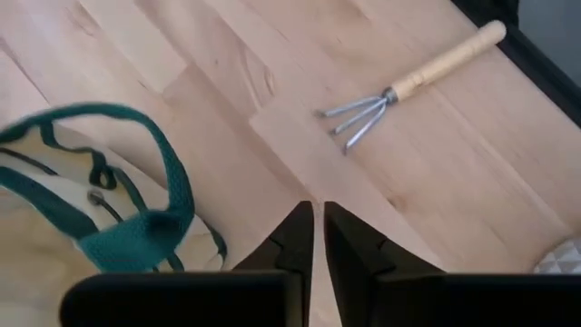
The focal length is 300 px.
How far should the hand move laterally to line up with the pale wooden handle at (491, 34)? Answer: Right by 148 mm.
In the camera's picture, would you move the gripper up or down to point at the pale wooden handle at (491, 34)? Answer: Up.
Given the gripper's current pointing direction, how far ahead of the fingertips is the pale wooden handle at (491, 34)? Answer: 158 mm.
